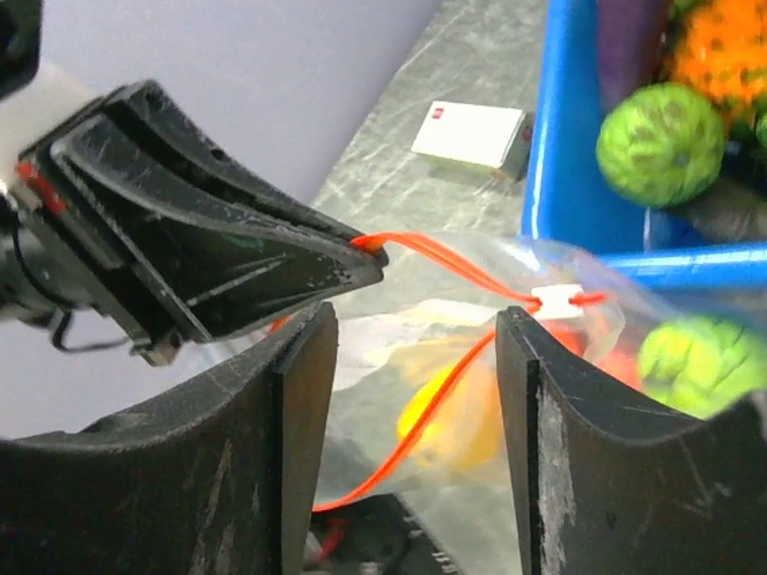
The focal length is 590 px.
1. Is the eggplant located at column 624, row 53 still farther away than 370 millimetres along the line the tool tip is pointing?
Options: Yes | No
No
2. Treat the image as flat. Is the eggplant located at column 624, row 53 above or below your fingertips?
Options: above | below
above
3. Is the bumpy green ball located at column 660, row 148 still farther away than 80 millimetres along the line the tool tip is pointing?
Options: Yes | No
Yes
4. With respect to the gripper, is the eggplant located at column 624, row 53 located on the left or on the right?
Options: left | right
right
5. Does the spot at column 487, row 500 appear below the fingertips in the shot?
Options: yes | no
yes
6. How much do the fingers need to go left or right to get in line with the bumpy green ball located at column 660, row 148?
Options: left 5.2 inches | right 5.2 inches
right 5.2 inches
